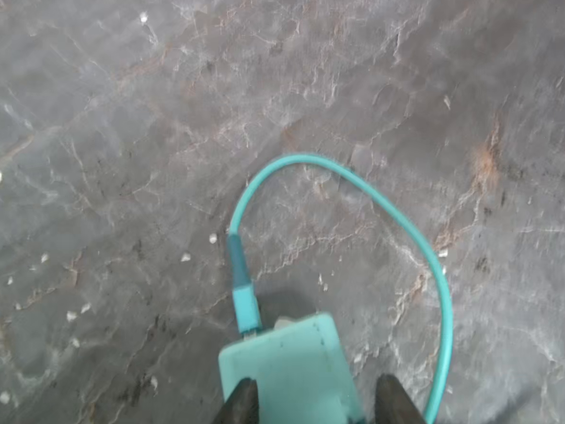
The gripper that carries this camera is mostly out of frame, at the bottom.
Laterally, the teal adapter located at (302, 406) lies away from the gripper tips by 0.4 cm left.
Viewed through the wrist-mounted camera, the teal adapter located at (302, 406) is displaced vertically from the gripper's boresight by 0.5 cm down.
